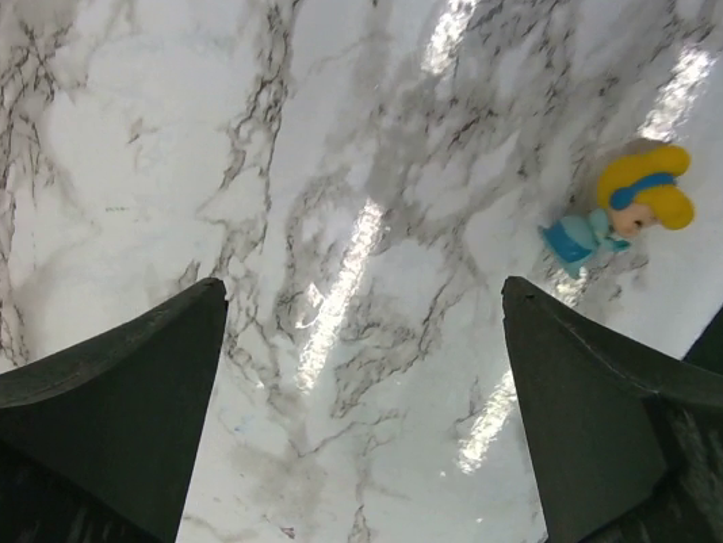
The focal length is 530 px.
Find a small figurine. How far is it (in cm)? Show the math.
Position in the image: (641, 195)
Edge pixels: (546, 242), (675, 181)
Size in pixels = √((675 - 546)² + (242 - 181)²) = 143 px
True size ≈ 4.7 cm
Depth = focal length · true size / size in pixels = 530 · 4.7 / 143 = 17.4 cm
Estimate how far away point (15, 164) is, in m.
0.267
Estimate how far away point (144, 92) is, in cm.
24.0
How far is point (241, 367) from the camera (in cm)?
26.3
